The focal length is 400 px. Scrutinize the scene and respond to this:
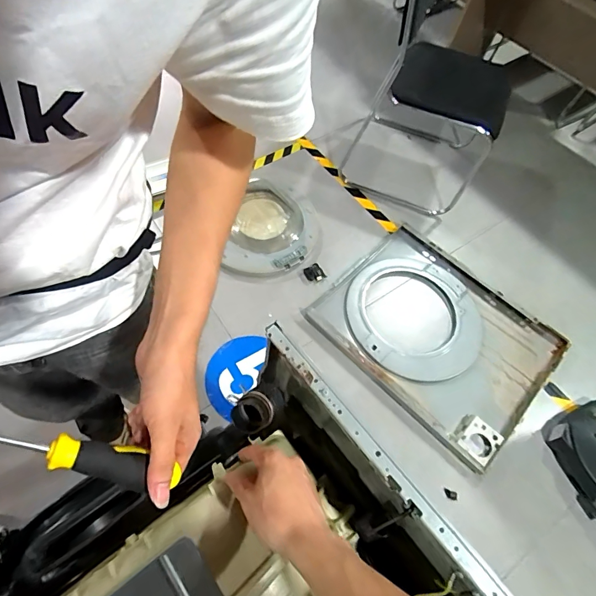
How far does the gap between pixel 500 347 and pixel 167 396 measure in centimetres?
115.9

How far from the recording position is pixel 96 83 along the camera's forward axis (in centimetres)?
18.0

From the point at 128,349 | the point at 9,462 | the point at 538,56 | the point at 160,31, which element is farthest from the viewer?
the point at 538,56

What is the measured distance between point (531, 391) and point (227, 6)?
4.122ft

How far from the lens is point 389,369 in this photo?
120.9 cm

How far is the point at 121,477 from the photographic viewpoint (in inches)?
11.96

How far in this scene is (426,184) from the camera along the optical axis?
4.842ft

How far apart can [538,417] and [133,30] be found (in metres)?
1.270

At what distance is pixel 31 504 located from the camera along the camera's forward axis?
1048 millimetres

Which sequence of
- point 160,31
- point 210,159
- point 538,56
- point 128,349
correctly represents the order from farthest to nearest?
point 538,56 > point 128,349 > point 210,159 > point 160,31

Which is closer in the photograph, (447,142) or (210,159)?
(210,159)

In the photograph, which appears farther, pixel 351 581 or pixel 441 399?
pixel 441 399

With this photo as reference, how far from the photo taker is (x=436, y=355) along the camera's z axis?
1273 mm

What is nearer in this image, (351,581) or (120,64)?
(120,64)

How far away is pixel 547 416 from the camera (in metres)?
1.126

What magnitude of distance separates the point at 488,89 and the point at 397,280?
612mm

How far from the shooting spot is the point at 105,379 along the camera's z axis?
20.40 inches

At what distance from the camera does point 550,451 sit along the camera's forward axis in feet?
3.582

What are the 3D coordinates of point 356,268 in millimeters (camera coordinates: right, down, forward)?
(193, -105, 1375)

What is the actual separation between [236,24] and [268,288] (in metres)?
1.149

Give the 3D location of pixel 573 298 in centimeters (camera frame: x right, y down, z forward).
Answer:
(77.0, -0.5, 120.6)

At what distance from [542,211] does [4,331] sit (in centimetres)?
151.6

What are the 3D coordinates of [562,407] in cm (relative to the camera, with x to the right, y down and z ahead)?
(68.1, 28.2, 112.5)
